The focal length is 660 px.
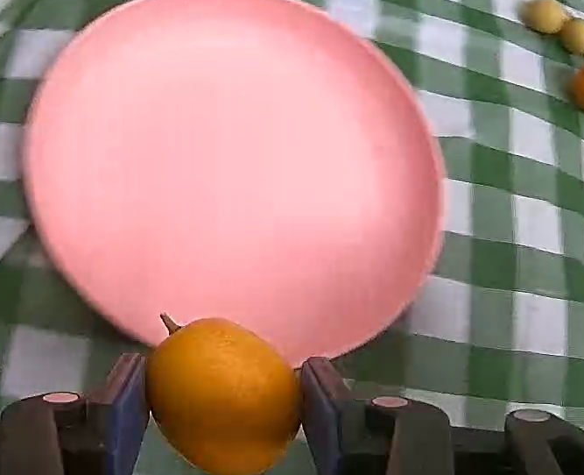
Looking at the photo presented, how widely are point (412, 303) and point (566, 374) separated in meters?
0.098

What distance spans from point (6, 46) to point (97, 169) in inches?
3.32

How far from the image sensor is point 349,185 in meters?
0.324

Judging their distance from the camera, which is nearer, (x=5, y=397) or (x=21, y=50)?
(x=5, y=397)

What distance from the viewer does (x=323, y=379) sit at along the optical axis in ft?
0.416

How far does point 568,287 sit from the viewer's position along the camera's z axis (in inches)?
13.52

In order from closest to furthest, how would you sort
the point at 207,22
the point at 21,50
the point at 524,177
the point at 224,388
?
the point at 224,388
the point at 21,50
the point at 207,22
the point at 524,177

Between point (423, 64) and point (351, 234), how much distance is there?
130mm

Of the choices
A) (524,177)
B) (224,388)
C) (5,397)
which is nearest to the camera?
(224,388)

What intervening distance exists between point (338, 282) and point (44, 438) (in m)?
0.227

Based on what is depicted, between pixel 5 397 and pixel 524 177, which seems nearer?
pixel 5 397

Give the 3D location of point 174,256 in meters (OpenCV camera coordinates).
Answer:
(-0.052, 0.008, 0.287)

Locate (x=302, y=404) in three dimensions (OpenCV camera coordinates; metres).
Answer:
(0.003, 0.035, 0.134)

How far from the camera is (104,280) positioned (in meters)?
0.266

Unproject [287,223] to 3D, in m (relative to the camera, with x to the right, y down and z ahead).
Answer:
(-0.002, -0.007, 0.309)

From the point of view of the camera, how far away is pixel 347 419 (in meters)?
0.106

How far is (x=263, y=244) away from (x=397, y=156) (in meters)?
0.086

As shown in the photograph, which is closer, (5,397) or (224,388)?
(224,388)

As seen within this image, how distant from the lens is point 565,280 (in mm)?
345

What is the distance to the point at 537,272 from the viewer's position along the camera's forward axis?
343 millimetres

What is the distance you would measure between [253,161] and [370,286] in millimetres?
82

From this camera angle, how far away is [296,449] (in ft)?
0.912

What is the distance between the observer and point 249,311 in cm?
28.8
